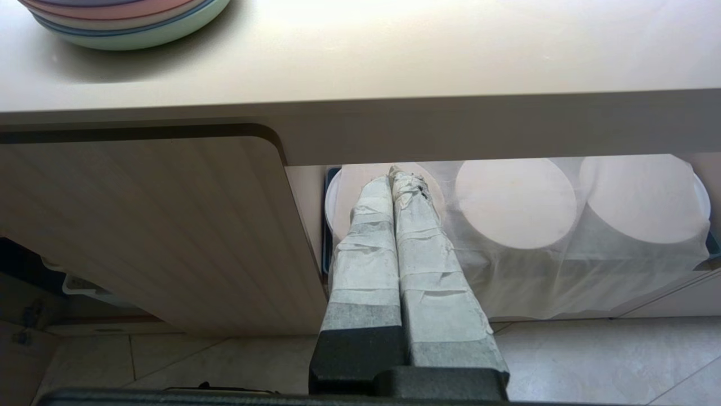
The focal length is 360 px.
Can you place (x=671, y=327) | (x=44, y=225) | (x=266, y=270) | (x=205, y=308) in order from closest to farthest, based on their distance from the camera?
(x=44, y=225)
(x=266, y=270)
(x=205, y=308)
(x=671, y=327)

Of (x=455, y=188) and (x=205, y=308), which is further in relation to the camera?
(x=205, y=308)

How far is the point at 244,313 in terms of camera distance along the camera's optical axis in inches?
33.30

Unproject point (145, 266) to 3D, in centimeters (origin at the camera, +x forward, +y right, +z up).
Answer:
(57.8, -34.7, -9.7)

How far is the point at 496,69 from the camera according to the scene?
0.314 meters

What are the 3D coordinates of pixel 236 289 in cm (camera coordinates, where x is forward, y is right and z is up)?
(69.5, -24.0, -16.1)

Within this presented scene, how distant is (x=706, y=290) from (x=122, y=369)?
5.180 feet

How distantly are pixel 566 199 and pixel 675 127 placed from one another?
1.287 feet

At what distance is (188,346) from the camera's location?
107.0cm

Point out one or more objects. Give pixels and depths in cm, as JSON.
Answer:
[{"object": "stacked plates", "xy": [124, 22], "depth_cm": 30.4}]

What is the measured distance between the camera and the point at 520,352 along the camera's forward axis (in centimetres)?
102.8

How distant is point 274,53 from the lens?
1.072ft

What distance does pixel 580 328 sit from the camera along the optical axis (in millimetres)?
1058

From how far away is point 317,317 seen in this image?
87.8 centimetres

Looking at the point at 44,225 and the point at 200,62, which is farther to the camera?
the point at 44,225

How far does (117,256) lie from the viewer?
1.768 ft

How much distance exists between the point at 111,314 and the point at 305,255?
0.853m

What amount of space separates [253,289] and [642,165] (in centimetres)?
84.9
